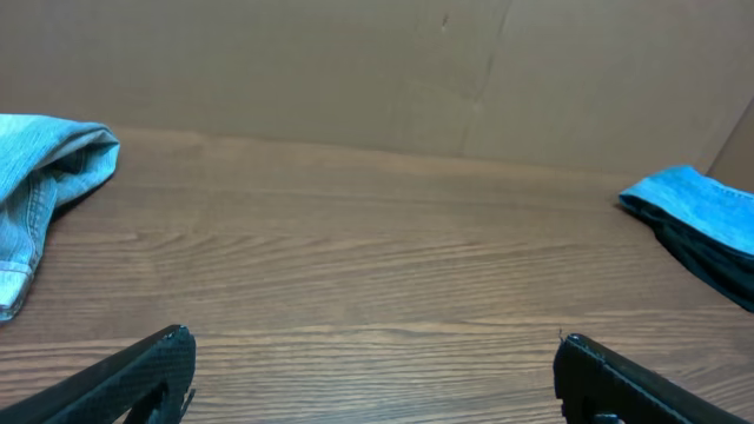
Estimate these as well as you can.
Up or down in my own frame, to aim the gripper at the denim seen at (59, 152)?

down

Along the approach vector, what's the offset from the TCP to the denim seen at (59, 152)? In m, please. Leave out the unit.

0.251

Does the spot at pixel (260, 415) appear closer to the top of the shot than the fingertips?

no

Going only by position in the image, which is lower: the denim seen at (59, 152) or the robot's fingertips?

the robot's fingertips

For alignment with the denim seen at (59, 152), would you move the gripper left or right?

left

